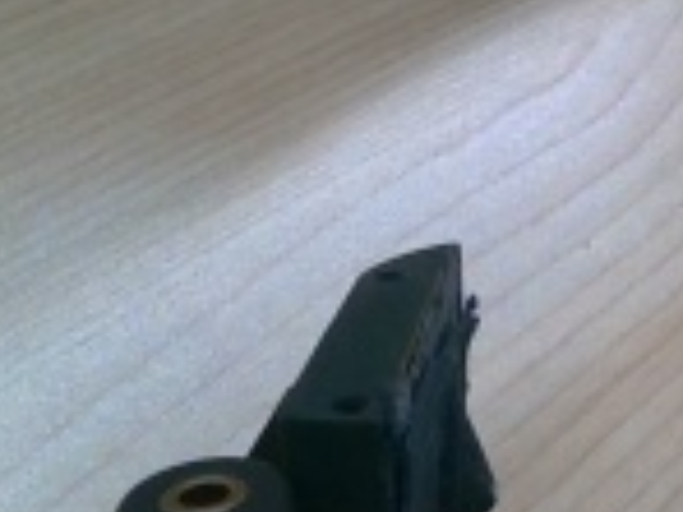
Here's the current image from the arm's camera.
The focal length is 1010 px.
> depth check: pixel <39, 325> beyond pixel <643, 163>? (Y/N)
N
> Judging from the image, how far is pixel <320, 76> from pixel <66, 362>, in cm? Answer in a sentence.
The Euclidean distance from pixel <320, 76> to pixel <66, 362> measures 6.1 cm.
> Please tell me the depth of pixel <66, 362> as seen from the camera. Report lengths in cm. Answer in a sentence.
From where the picture was taken, pixel <66, 362> is about 15.2 cm away.
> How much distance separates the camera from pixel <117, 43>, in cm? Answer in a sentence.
Pixel <117, 43> has a depth from the camera of 17.0 cm.
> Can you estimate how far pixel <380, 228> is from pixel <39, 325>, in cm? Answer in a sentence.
Between pixel <39, 325> and pixel <380, 228>, the distance is 5.1 cm.
